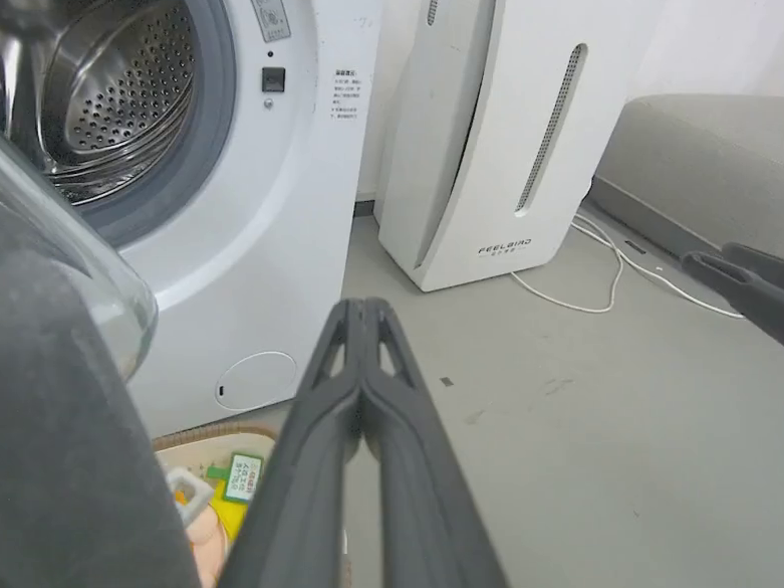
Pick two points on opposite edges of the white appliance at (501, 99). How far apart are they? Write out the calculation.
True size ≈ 40.9 cm
Opposite edges: (403, 77), (612, 126)
Size in the image = sqrt((612 - 403)^2 + (126 - 77)^2) = 215 px
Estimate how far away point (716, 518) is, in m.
0.697
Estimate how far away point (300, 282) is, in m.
0.600
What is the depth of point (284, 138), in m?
0.498
